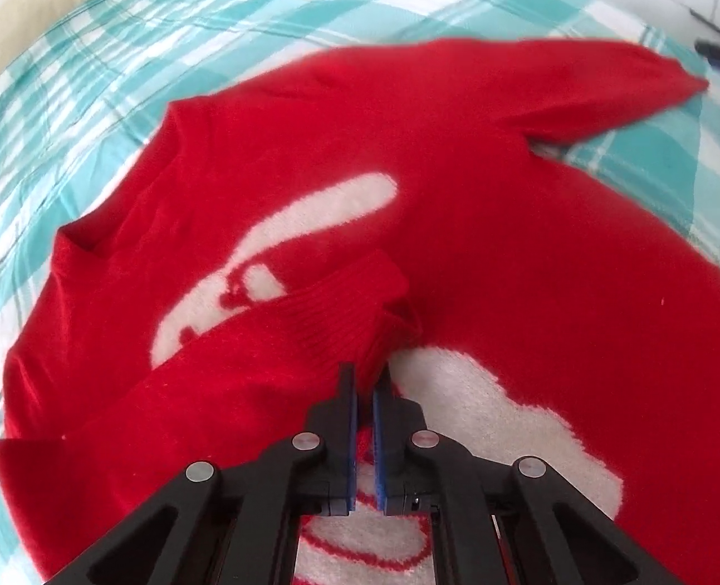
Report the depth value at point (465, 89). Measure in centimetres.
17.9 centimetres.
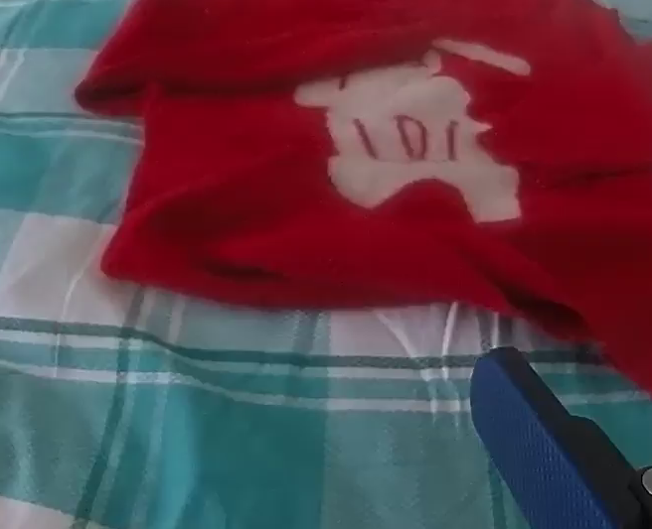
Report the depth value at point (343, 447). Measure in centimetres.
25.5 centimetres.
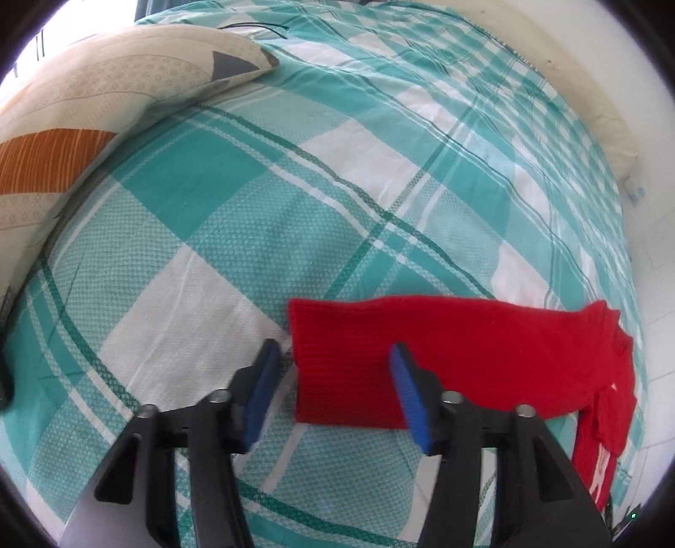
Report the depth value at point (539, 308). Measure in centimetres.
18.3 centimetres.
